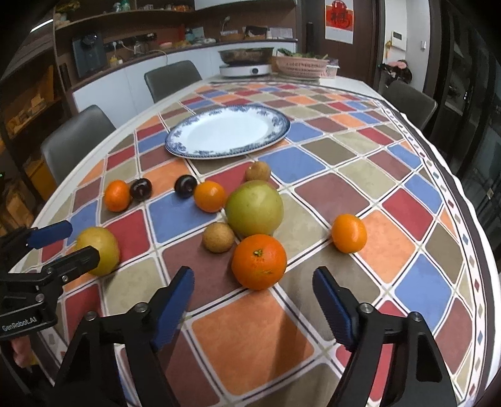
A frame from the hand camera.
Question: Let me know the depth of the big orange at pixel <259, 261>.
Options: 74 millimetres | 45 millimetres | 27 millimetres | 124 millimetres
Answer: 124 millimetres

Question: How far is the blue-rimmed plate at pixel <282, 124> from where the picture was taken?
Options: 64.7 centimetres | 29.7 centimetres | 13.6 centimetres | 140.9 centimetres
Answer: 29.7 centimetres

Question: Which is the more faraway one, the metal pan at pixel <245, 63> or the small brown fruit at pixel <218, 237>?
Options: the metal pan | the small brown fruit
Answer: the metal pan

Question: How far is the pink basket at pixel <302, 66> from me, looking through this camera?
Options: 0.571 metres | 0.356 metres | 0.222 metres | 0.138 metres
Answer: 0.571 metres

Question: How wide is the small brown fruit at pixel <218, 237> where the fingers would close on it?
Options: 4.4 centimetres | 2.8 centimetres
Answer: 2.8 centimetres

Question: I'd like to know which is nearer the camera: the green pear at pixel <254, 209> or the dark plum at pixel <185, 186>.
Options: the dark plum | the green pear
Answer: the green pear

